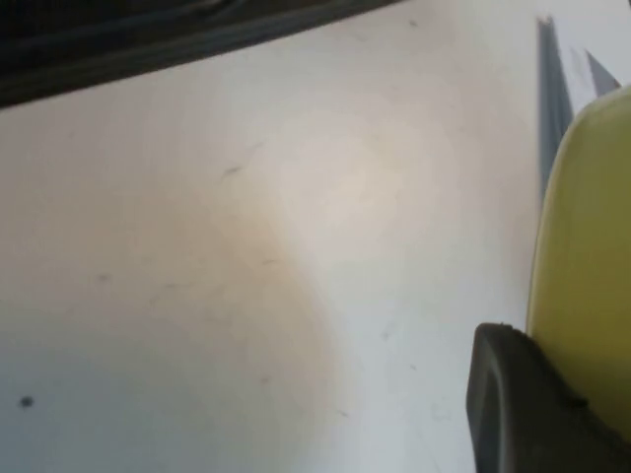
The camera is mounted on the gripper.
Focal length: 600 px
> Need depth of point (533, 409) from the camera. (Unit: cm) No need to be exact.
Around 8 centimetres.
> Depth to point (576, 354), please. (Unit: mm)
Maybe 92 millimetres.
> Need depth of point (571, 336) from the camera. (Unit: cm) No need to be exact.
Point (571, 336) sits about 9 centimetres away.
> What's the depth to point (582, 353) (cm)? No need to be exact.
Estimated at 9 centimetres.
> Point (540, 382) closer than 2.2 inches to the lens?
no
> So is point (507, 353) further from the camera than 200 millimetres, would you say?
no
